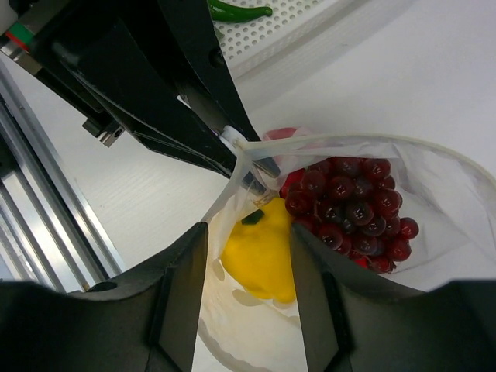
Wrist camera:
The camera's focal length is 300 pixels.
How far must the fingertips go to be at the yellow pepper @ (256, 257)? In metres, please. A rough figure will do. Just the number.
0.10
